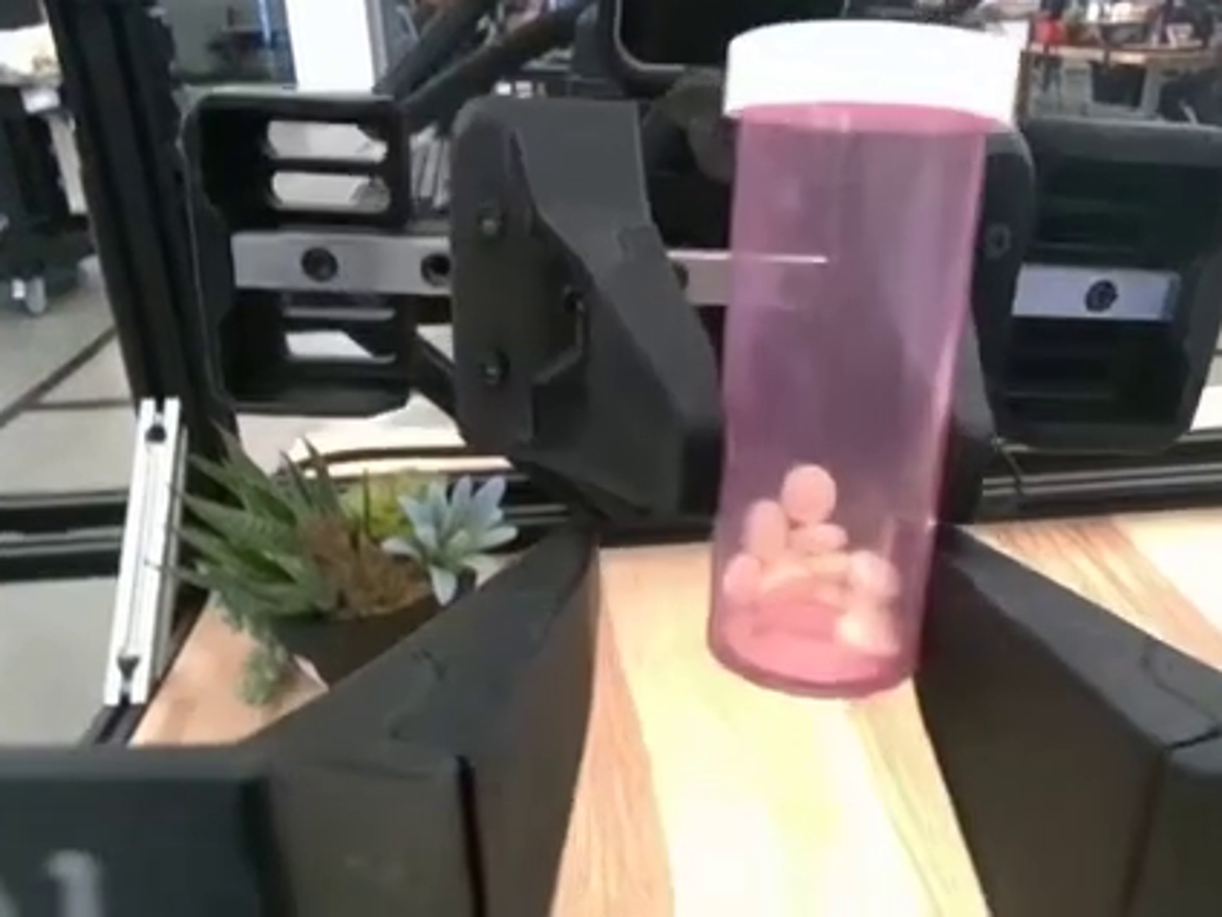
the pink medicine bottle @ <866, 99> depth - 8.0 centimeters
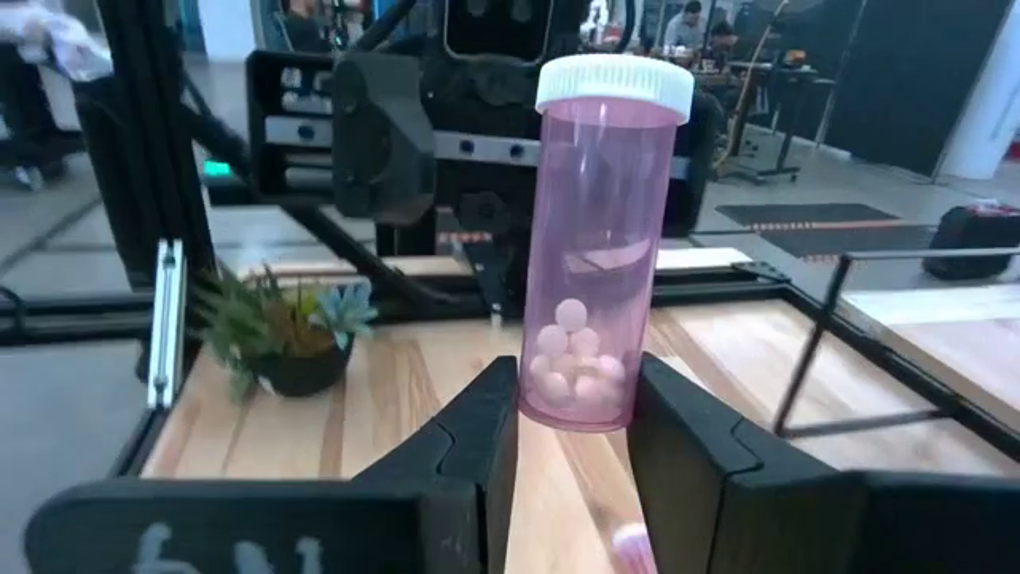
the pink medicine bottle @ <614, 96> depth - 8.7 centimeters
